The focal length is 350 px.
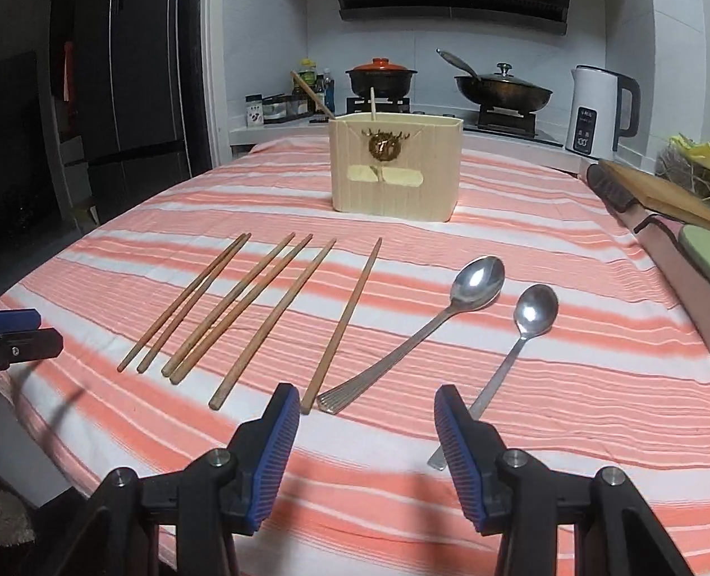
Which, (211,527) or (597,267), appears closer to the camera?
(211,527)

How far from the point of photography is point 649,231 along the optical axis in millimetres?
320

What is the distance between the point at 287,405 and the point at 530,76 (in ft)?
4.77

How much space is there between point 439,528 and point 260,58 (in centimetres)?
134.5

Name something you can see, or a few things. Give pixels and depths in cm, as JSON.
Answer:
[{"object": "box", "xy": [397, 167], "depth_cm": 39.3}]

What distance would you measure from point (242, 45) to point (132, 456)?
121.0cm

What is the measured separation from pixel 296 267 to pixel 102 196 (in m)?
1.63

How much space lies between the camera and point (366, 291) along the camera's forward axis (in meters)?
0.29

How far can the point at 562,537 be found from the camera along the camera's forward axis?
108 mm

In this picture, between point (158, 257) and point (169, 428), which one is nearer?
point (169, 428)

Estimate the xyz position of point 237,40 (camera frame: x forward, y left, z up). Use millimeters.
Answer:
(873, 393, 817)

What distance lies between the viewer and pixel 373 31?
1.15m

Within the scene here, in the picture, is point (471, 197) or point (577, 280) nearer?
point (577, 280)

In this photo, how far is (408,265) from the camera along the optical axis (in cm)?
33.0

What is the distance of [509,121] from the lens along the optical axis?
0.91m

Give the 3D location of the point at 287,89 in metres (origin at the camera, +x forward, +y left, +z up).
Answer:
(1.212, 0.276, 0.803)

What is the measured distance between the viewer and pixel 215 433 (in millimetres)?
172

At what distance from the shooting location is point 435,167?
37.8cm
